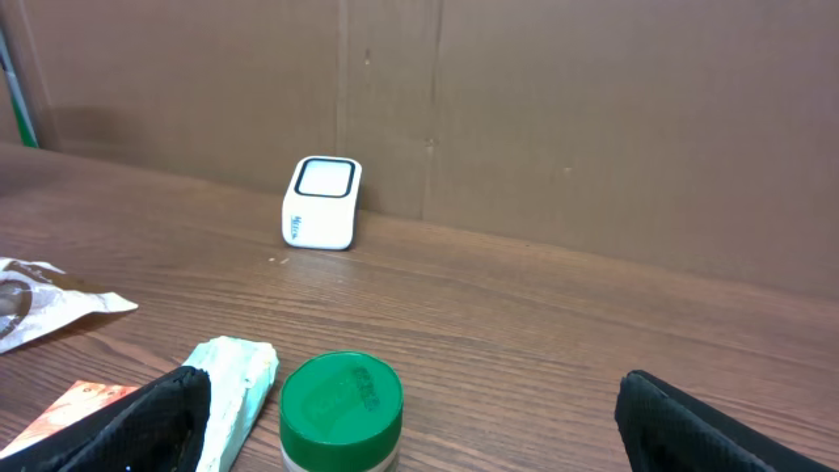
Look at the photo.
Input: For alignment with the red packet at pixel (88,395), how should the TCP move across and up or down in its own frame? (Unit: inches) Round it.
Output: left by 9; down by 6
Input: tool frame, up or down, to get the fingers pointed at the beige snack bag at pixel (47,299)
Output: down
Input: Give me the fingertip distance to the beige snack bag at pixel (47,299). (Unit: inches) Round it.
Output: 16
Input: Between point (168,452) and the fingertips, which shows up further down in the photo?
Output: point (168,452)
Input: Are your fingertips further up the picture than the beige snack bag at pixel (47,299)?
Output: no
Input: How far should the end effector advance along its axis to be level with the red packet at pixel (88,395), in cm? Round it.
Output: 14
